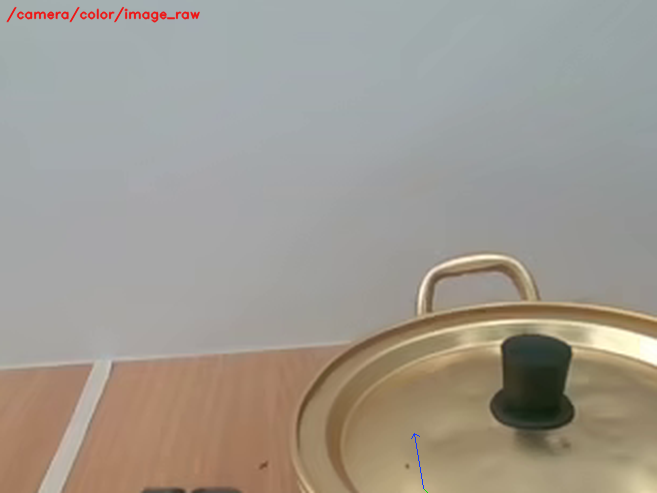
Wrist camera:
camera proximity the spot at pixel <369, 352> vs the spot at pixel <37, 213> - the spot at pixel <369, 352>
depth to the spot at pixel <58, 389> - 18.8 inches
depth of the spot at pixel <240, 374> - 18.8 inches
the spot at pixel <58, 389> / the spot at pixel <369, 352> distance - 8.9 inches
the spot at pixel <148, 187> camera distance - 18.3 inches
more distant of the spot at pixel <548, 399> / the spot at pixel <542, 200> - the spot at pixel <542, 200>
